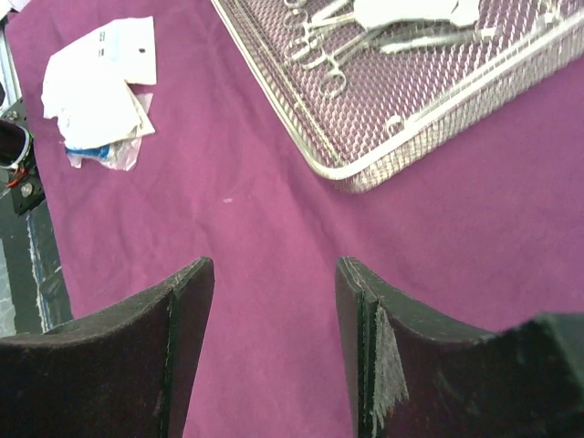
Depth difference? the point at (410,24) vs. the point at (355,416). A rough figure will do.

about 22 centimetres

Measure how much further back the point at (142,81) is relative to the point at (569,75). A rough figure will do.

about 17 centimetres

Checking: how far is the point at (448,234) from my camera right now? A rough figure will do.

about 28 centimetres

farther from camera: the point at (451,215) or the point at (136,381)?

the point at (451,215)

How far off is the point at (142,81) from the point at (136,381)? A rough figure will do.

about 45 centimetres

